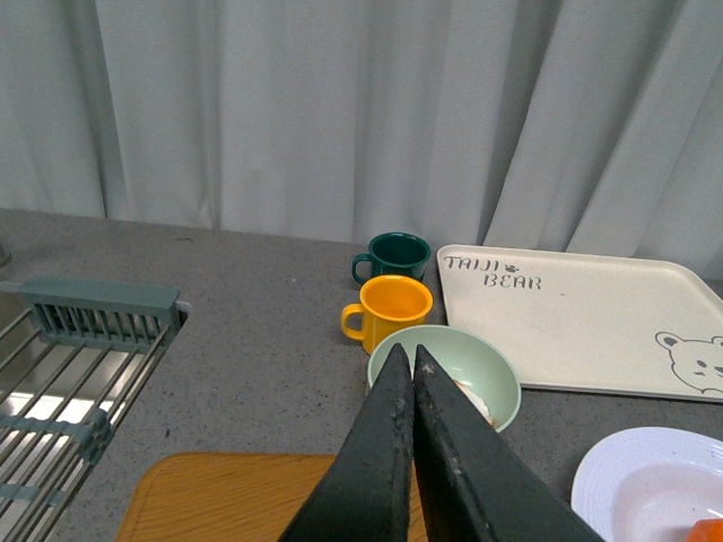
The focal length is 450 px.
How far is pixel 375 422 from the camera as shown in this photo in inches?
2.87

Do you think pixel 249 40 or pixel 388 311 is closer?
pixel 388 311

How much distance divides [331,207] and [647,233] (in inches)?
18.24

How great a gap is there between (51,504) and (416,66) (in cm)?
58.5

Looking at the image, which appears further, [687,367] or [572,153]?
[572,153]

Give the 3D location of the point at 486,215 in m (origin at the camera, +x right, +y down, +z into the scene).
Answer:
(0.183, -0.091, 0.657)

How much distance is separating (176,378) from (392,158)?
1.272 feet

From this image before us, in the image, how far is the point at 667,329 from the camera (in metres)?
0.562

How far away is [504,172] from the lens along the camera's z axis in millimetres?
619

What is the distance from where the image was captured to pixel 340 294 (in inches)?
23.11

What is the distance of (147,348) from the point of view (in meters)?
0.571

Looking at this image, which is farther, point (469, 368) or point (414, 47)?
point (414, 47)

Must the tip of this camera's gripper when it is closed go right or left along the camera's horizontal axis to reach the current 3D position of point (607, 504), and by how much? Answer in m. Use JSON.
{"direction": "right", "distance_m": 0.177}

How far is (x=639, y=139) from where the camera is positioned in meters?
0.557

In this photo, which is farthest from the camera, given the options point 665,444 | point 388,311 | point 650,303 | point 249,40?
point 650,303

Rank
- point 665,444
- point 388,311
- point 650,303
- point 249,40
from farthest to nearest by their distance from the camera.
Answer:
point 650,303 → point 249,40 → point 388,311 → point 665,444

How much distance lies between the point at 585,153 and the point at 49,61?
0.715m

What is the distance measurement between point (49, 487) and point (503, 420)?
0.393 meters

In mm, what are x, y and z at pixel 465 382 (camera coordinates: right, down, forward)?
(103, 102, 439)

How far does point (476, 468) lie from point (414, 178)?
1.947ft

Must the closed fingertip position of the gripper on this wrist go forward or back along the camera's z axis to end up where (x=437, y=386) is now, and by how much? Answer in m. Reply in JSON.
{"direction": "back", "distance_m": 0.019}

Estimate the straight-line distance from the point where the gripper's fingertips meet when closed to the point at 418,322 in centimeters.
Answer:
35.2

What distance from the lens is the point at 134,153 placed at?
638 mm

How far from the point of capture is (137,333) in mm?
580

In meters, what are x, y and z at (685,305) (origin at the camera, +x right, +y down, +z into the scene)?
(0.440, 0.038, 0.606)

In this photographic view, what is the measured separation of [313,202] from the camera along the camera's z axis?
0.661 meters

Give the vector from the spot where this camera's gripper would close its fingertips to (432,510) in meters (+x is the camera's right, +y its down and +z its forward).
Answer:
(0.002, 0.023, -0.023)
